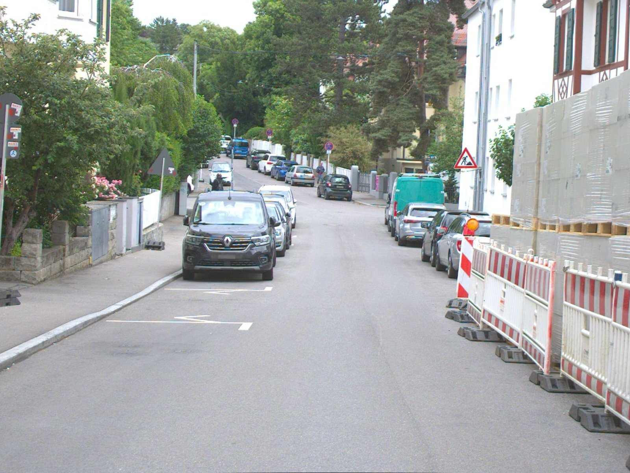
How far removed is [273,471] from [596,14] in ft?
91.6

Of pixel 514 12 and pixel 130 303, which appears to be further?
pixel 514 12

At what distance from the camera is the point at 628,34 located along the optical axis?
102ft

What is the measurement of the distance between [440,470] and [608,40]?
27.2 m

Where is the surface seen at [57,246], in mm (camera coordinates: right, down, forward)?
(-4636, 187, 24301)

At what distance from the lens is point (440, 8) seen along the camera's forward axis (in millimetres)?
79766

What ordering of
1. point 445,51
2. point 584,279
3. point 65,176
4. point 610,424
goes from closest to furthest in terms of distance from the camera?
point 610,424 → point 584,279 → point 65,176 → point 445,51

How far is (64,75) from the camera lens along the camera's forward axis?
22.5 metres

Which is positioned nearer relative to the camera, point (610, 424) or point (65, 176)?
point (610, 424)

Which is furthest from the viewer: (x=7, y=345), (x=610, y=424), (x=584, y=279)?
(x=7, y=345)

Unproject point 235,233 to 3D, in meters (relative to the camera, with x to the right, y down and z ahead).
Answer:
(-1.56, -0.05, 26.48)

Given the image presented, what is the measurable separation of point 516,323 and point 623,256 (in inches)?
158

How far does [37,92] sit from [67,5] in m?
8.52

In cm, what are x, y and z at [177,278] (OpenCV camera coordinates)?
(-266, 82, 2616)

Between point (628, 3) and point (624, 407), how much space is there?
23160mm

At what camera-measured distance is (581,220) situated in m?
13.0

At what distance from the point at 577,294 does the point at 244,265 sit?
15285 millimetres

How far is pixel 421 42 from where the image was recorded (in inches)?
3130

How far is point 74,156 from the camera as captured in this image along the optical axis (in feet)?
74.7

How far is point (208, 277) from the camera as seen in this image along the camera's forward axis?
27.6 meters

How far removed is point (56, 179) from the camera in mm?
23624

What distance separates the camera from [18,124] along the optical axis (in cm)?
2224

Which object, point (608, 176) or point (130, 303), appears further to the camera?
point (130, 303)
